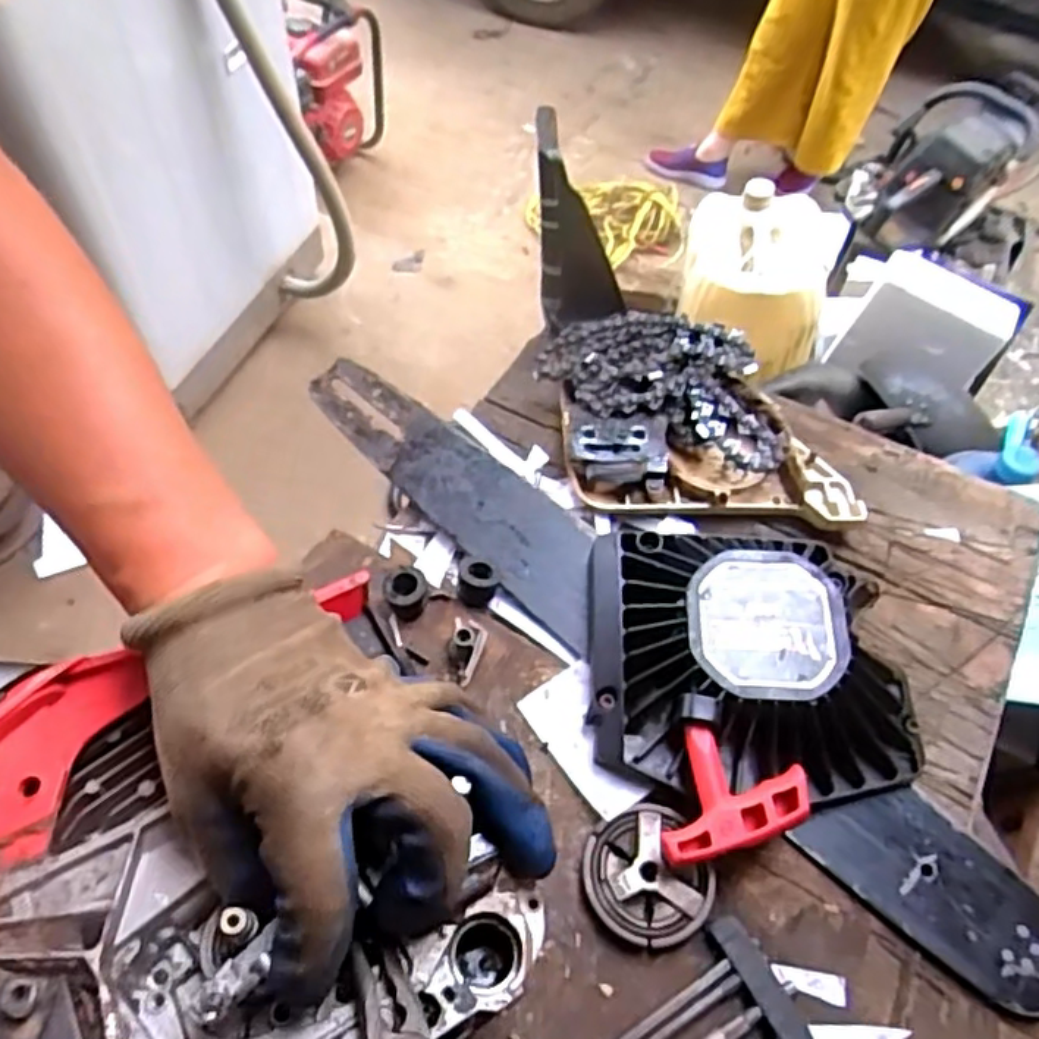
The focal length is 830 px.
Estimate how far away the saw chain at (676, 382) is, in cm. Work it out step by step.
Edges: (536, 356), (786, 444)
True size ≈ 17.4 cm
Apparent size = √((786 - 536)² + (444 - 356)²) = 265 px
Distance = focal length × true size / apparent size = 830 × 17.4 / 265 = 54.5 cm
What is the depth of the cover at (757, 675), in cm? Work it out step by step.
Edges: (588, 714), (914, 714)
True size ≈ 17.5 cm
Apparent size = 914 - 588 = 326 px
Distance = focal length × true size / apparent size = 830 × 17.5 / 326 = 44.6 cm
